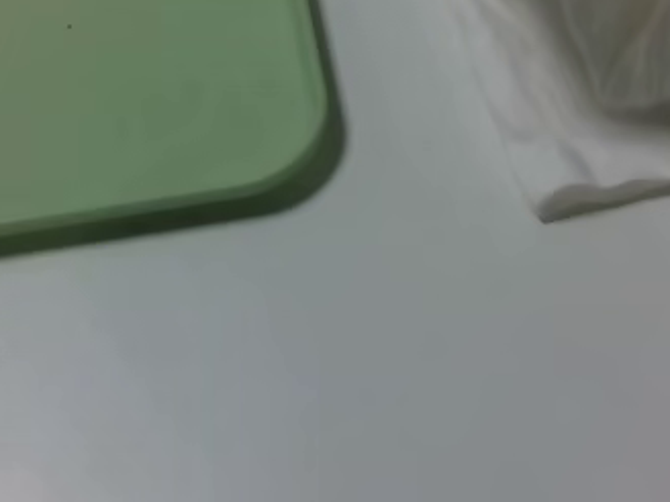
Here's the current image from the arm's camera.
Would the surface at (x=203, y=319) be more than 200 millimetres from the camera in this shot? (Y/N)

Y

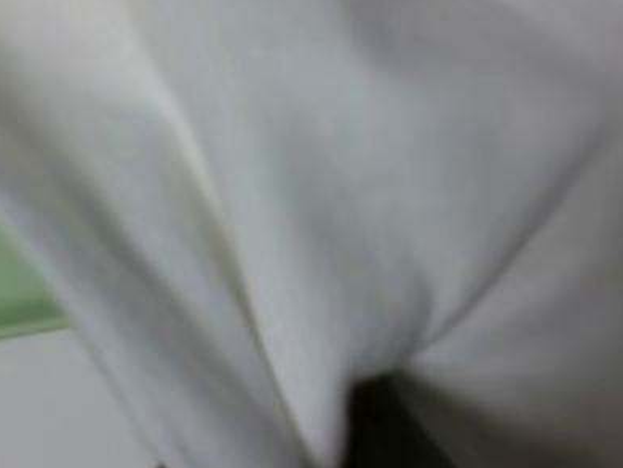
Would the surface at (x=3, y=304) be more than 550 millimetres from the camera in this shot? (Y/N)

N

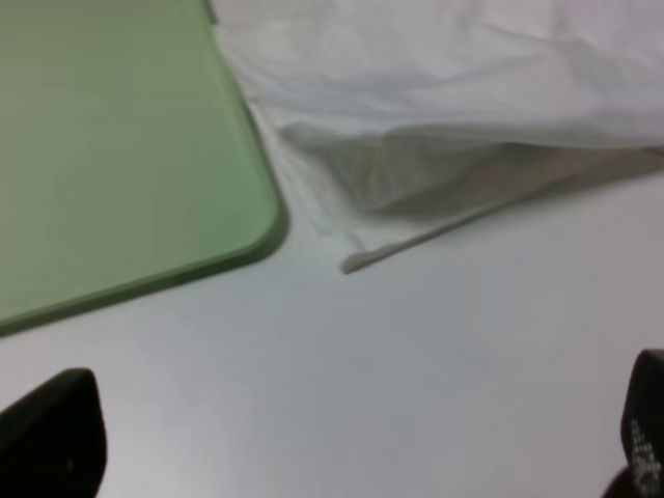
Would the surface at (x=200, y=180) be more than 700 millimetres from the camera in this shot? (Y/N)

N

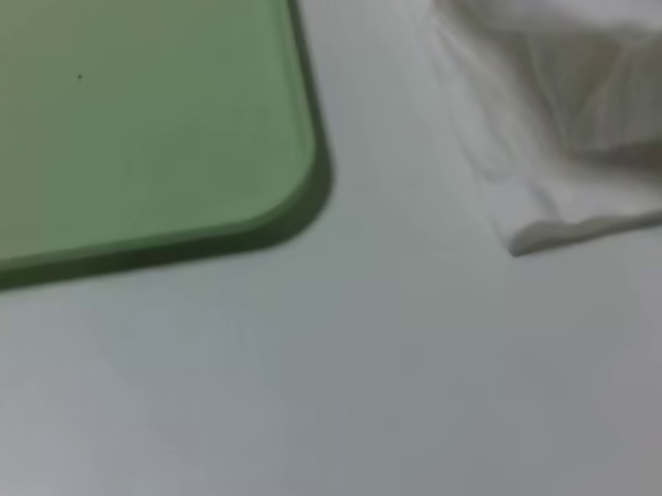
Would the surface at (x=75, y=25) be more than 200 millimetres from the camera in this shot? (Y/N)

Y

